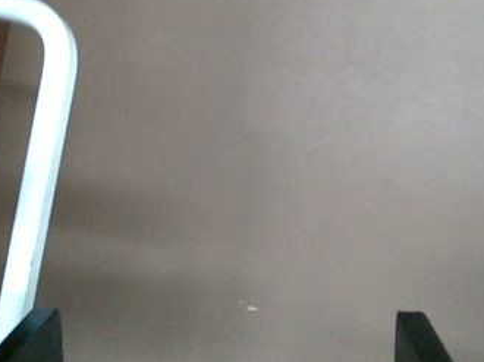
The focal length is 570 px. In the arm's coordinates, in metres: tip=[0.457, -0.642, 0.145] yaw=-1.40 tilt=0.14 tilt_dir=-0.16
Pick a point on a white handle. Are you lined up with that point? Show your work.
White handle: pixel (0, 3)
Spot straight below the gripper: (234, 248)
Error right in the image ≈ -0.063 m
Error up in the image ≈ 0.098 m
Image right, in the arm's axes = (cos(yaw), sin(yaw)) = (cos(-1.40), sin(-1.40)) = (0.170, -0.985)
Image up, in the arm's axes = (-sin(yaw), cos(yaw)) = (0.985, 0.170)
Move = error right × image right + error up × image up = -0.063 × (0.170, -0.985) + 0.098 × (0.985, 0.170) = (0.086, 0.079) m
New position = tip + move = (0.457, -0.642) + (0.086, 0.079) = (0.543, -0.563) m
Distance to move = √(0.086² + 0.079²) = 0.117 m
Lined up (within 0.02 m)? 0.117 ≥ 0.02, so no
